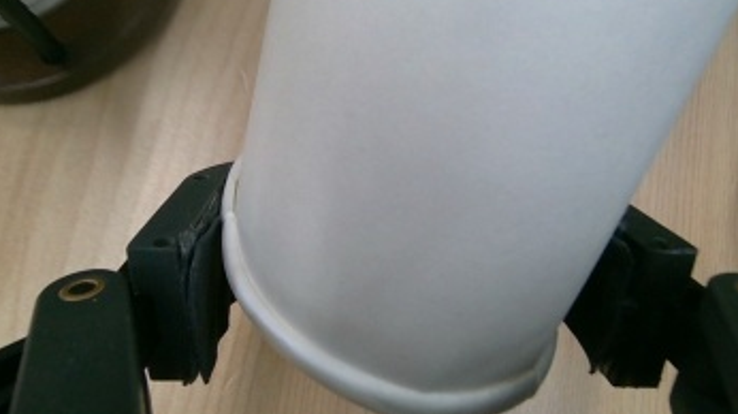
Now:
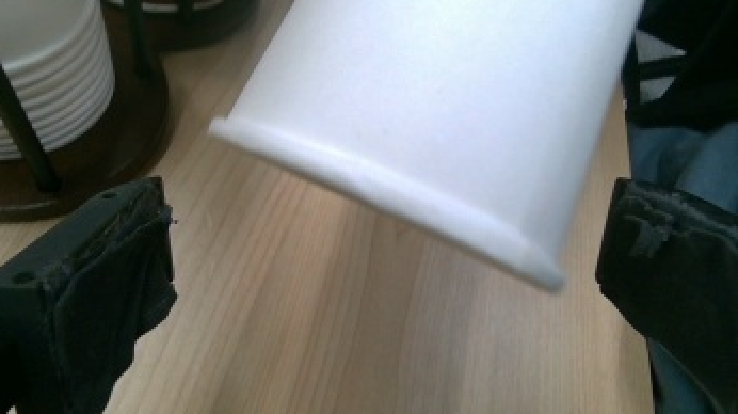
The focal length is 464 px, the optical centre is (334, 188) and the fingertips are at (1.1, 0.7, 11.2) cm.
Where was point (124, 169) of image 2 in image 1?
[136, 26]
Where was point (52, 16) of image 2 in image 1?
out of view
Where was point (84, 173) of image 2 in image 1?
[89, 35]
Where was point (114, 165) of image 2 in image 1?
[122, 22]
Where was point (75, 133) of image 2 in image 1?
out of view
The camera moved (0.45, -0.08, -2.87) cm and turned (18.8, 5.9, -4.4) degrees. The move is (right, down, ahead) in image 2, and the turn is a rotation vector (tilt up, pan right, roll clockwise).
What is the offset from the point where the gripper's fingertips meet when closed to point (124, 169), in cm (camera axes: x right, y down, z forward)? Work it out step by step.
Match in image 1: (136, 26)
Lens distortion: small
Without the rotation = (136, 26) rotated by (-18.8, -5.9, 4.4) degrees = (99, 165)
Shift in x = 99 - 124 = -25 px
Pixels from centre = 99 - 334 = -235 px
Depth = (focal length × move right - pixels from centre × move ahead) / shift = (464 × 0.45 - (-235) × (-2.87)) / (-25) = (208.8 - 674.45) / (-25) = -465.65 / (-25) = 18.6 cm
Right of the camera = (x - centre x) × depth / focal length = (124 - 334) × 18.6 / 464 = -8.4 cm
Down from the camera = (y - centre y) × depth / focal length = (169 - 188) × 18.6 / 464 = -0.8 cm
Offset = (right, down, depth) - fingertips = (-8.4, -0.8, 18.6) - (1.1, 0.7, 11.2) = (-9.5, -1.5, 7.4) cm
Between the fingers? no
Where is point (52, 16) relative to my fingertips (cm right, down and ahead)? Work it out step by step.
Match in image 1: out of view, so can't triangulate
Depth by eye ≈ 14.0 cm
Right of the camera = (x - centre x) × depth / focal length = (52 - 334) × 14.0 / 464 = -8.5 cm
Down from the camera = (y - centre y) × depth / focal length = (16 - 188) × 14.0 / 464 = -5.2 cm
Offset = (right, down, depth) - fingertips = (-8.5, -5.2, 14.0) - (1.1, 0.7, 11.2) = (-9.6, -5.9, 2.8) cm
Between the fingers? no
